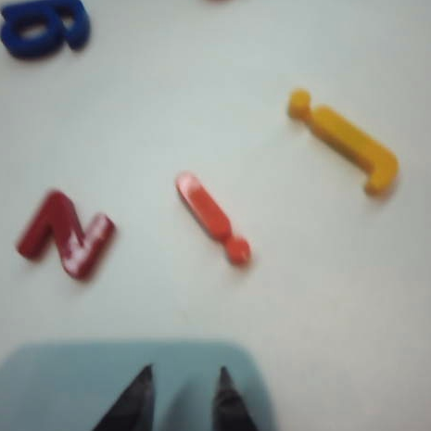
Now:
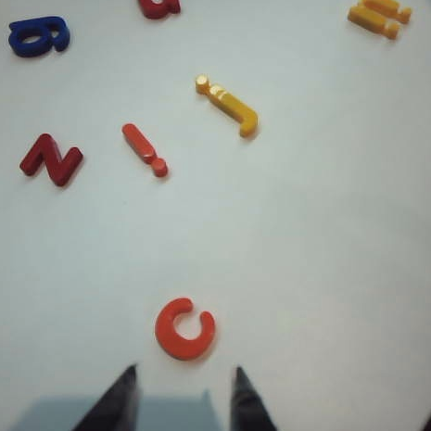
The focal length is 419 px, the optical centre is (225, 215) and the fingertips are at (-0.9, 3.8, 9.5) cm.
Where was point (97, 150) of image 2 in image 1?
[137, 216]
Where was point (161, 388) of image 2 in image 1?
out of view
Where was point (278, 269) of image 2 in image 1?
out of view
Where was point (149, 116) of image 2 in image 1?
[216, 158]
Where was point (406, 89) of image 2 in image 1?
out of view
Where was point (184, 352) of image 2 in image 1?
out of view
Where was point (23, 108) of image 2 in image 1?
[22, 144]
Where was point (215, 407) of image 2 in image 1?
out of view
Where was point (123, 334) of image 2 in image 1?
out of view
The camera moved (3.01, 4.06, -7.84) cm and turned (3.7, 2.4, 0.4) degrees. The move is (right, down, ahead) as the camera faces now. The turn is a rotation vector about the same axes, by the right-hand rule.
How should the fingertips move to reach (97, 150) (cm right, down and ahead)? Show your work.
In image 1: (137, 216)
Lens distortion: small
With the camera's turn undone = (137, 216) rotated by (-3.7, -2.4, -0.4) degrees = (118, 244)
Shift in y = 244 - 150 = 94 px
Pixels from centre = 244 - 215 = 29 px
Depth = (focal length * move down - pixels from centre * move ahead) / shift = (419 * 4.06 - 29 * (-7.84)) / 94 = (1701.14 - (-227.36)) / 94 = 1928.5 / 94 = 20.5 cm
Right of the camera = (x - centre x) * depth / focal length = (97 - 225) * 20.5 / 419 = -6.3 cm
Down from the camera = (y - centre y) * depth / focal length = (150 - 215) * 20.5 / 419 = -3.2 cm
Offset = (right, down, depth) - fingertips = (-6.3, -3.2, 20.5) - (-0.9, 3.8, 9.5) = (-5.4, -7.0, 11.0) cm
Between the fingers? no
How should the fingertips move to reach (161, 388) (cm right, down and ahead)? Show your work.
In image 1: out of view, so can't triangulate
Depth ~ 16.5 cm
Right of the camera = (x - centre x) * depth / focal length = (161 - 225) * 16.5 / 419 = -2.5 cm
Down from the camera = (y - centre y) * depth / focal length = (388 - 215) * 16.5 / 419 = 6.8 cm
Offset = (right, down, depth) - fingertips = (-2.5, 6.8, 16.5) - (-0.9, 3.8, 9.5) = (-1.6, 3.0, 7.0) cm
Between the fingers? no
